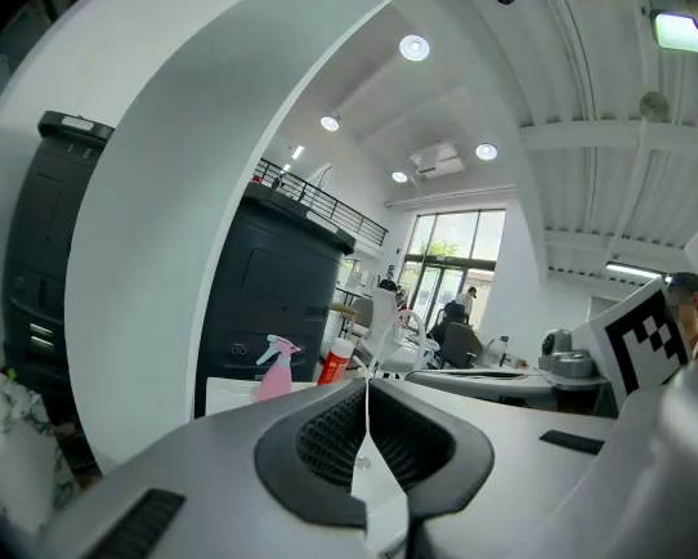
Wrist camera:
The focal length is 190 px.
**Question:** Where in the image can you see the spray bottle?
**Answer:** column 274, row 370

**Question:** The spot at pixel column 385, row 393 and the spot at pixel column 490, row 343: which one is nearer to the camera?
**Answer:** the spot at pixel column 385, row 393

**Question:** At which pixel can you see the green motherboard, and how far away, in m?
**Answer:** I can't find the green motherboard in this picture.

